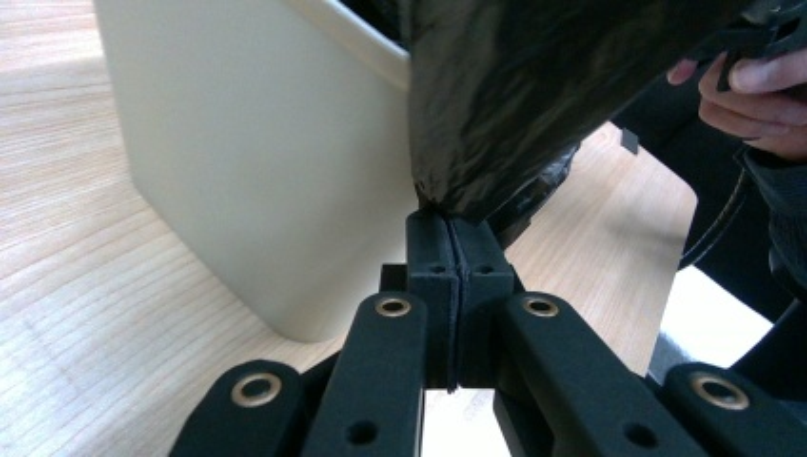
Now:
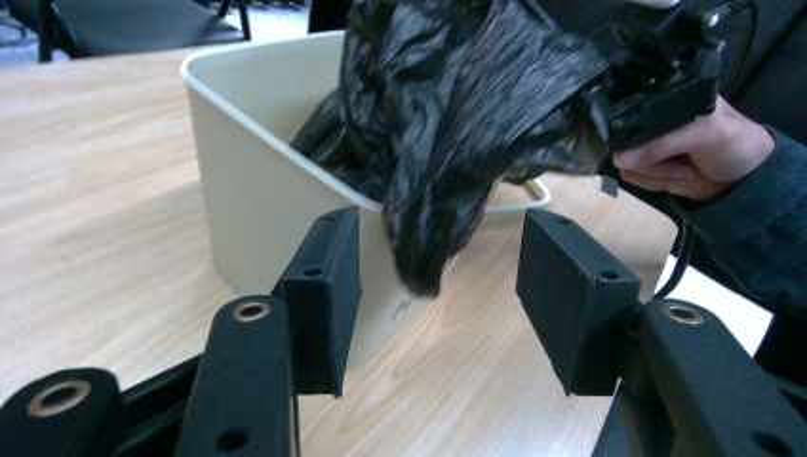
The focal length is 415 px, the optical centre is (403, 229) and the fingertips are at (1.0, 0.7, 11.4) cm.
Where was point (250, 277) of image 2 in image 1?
[184, 195]
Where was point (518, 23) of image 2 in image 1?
out of view
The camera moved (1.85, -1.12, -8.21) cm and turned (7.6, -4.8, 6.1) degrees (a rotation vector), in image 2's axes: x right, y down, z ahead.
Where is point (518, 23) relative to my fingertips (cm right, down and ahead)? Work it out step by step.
Match in image 1: out of view, so can't triangulate
Estimated depth ≈ 17.5 cm
Right of the camera = (x - centre x) × depth / focal length = (518 - 403) × 17.5 / 415 = 4.8 cm
Down from the camera = (y - centre y) × depth / focal length = (23 - 229) × 17.5 / 415 = -8.7 cm
Offset = (right, down, depth) - fingertips = (4.8, -8.7, 17.5) - (1.0, 0.7, 11.4) = (3.8, -9.4, 6.1) cm
Is that point where the fingertips would close? no
